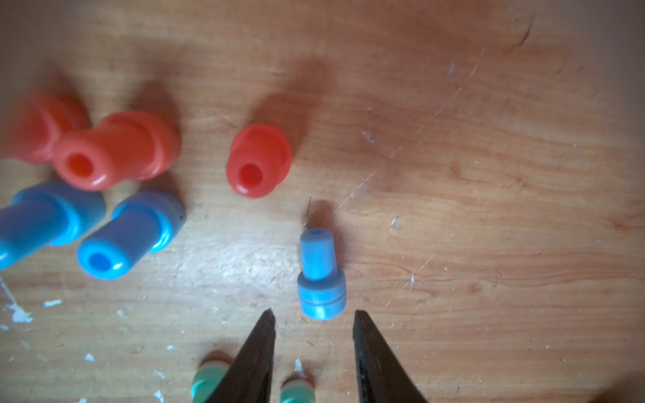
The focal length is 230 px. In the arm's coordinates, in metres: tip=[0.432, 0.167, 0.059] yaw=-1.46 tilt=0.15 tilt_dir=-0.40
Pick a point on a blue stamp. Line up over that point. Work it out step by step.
Blue stamp: pixel (319, 275)
Going straight down, the gripper lands at: (314, 290)
Error right in the picture: about 0.004 m
Error up in the picture: about 0.006 m
Picture right, in the arm's axes = (cos(yaw), sin(yaw)) = (cos(-1.46), sin(-1.46)) = (0.111, -0.994)
Picture up, in the arm's axes = (-sin(yaw), cos(yaw)) = (0.994, 0.111)
Move = error right * picture right + error up * picture up = 0.004 * (0.111, -0.994) + 0.006 * (0.994, 0.111) = (0.006, -0.003) m
Goal = tip + move = (0.432, 0.167) + (0.006, -0.003) = (0.438, 0.164) m
Length of the move = sqrt(0.006^2 + (-0.003)^2) = 0.007 m
Lined up already (within 0.02 m)? 0.007 < 0.02, so yes
